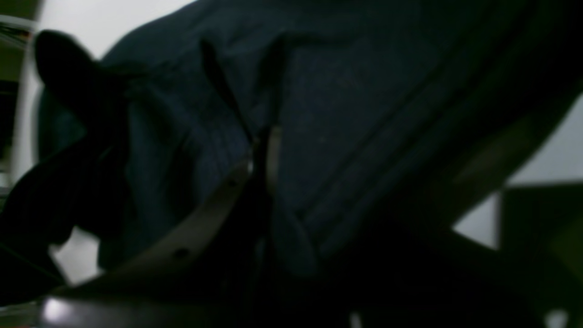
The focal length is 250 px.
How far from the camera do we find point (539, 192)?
72 mm

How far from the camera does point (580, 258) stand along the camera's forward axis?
0.227ft

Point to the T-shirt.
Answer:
[365,90]
